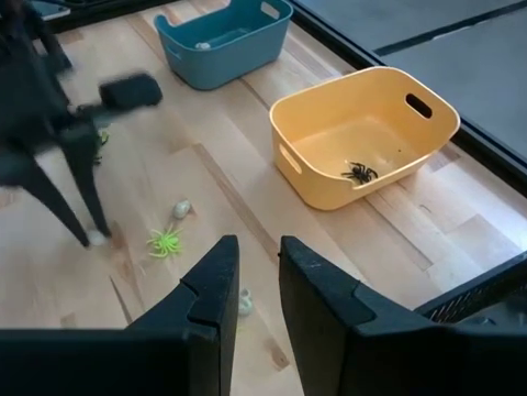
**When the yellow-green spider at (164,241) is pulled away from the dark spider at (359,171), which side of the yellow-green spider at (164,241) goes last, left or right?**
right

**After an up-down flip of the picture, where would the yellow-green spider at (164,241) sit relative to the dark spider at (359,171): left or right?**
left

